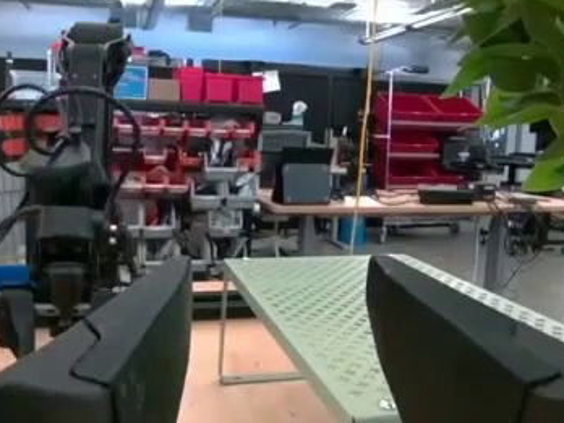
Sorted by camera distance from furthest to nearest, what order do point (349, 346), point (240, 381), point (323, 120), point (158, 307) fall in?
point (323, 120)
point (240, 381)
point (349, 346)
point (158, 307)

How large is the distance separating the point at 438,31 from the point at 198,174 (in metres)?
3.392

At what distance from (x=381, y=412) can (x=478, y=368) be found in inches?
8.83

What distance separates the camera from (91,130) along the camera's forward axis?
558 millimetres

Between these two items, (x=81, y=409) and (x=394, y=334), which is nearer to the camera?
(x=81, y=409)

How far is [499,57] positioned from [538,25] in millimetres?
27

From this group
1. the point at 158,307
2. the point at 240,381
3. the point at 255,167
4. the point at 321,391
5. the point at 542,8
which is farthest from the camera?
the point at 255,167

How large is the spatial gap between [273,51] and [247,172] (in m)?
2.763

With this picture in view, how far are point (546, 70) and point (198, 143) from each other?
223.0cm

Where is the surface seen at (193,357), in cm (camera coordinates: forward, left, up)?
(63.5, 10.8, -17.6)

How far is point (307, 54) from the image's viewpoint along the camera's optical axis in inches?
195.69

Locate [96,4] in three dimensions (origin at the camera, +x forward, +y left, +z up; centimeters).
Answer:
(450.5, 166.8, 186.6)

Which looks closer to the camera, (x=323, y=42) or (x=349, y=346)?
(x=349, y=346)

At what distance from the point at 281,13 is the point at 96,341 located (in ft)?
16.633

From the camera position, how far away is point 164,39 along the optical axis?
4672 millimetres

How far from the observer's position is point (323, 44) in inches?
196.78

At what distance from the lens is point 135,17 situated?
4608 millimetres

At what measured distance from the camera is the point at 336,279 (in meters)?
0.519

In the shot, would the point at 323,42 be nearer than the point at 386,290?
No

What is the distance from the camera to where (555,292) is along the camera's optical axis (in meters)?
3.675

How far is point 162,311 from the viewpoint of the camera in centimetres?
7.9

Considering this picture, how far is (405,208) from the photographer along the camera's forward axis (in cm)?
259.5

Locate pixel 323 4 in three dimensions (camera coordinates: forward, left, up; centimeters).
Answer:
(475.7, -36.8, 188.3)
